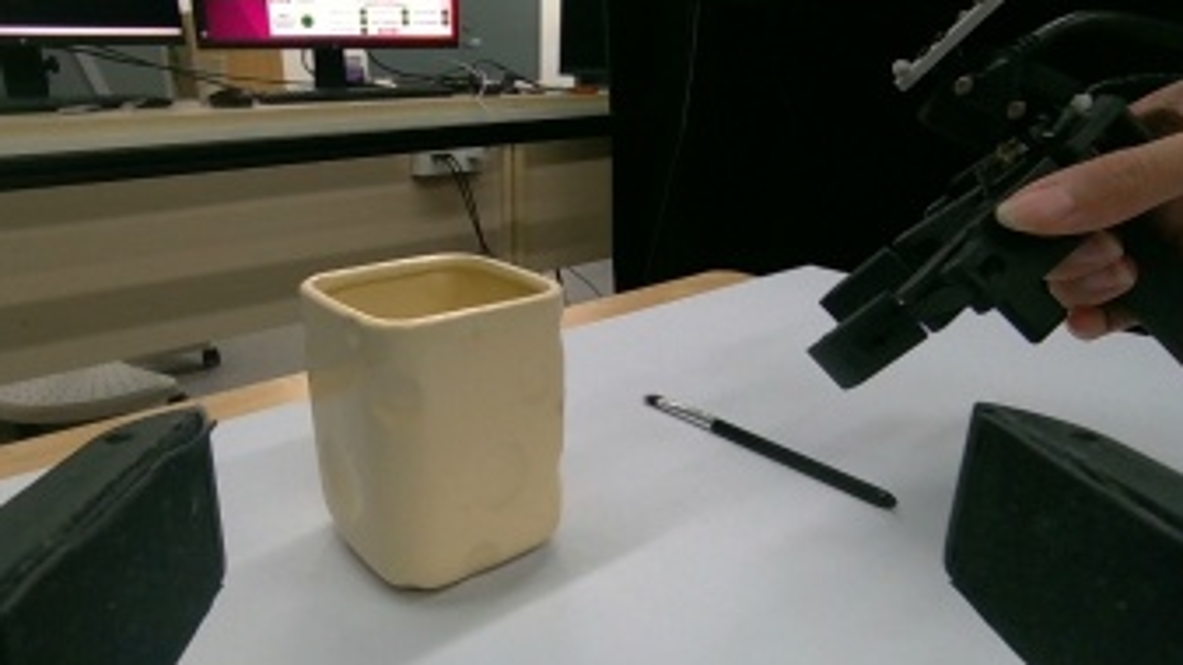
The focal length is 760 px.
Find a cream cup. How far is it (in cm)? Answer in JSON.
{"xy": [435, 418], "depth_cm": 25.2}
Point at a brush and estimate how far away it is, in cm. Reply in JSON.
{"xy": [771, 449], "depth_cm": 38.0}
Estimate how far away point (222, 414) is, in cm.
48.0
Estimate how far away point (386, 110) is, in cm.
152.8
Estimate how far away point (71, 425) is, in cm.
180.3
